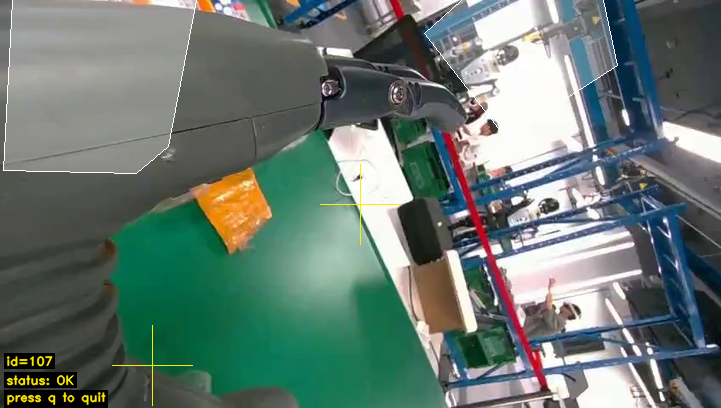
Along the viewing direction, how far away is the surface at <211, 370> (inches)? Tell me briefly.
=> Depth: 15 inches.
